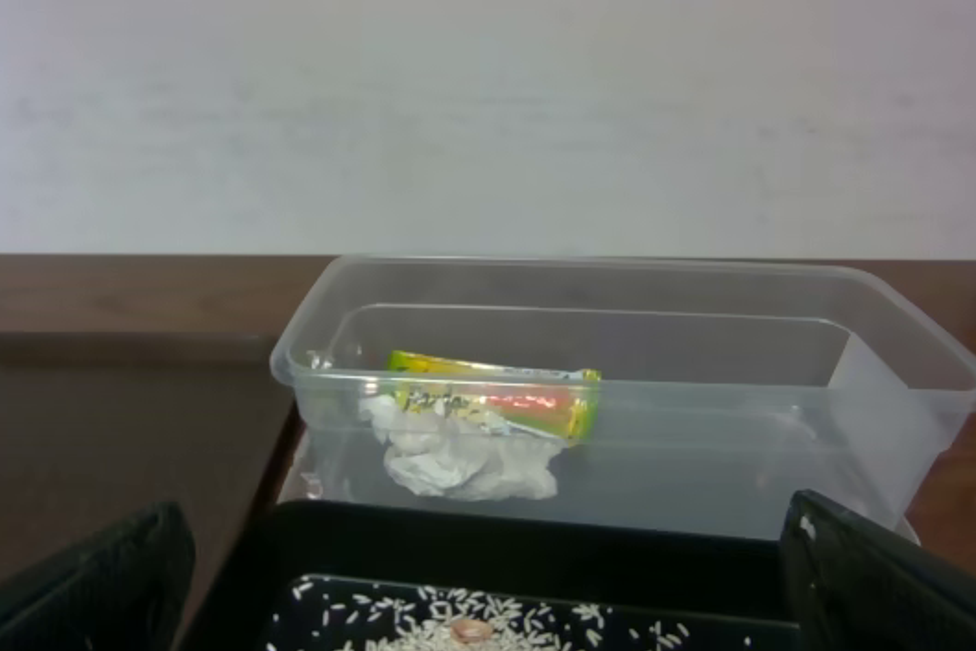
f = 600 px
What about the whitish scrap at [464, 458], within 0.46 meters of the jaw tips?

yes

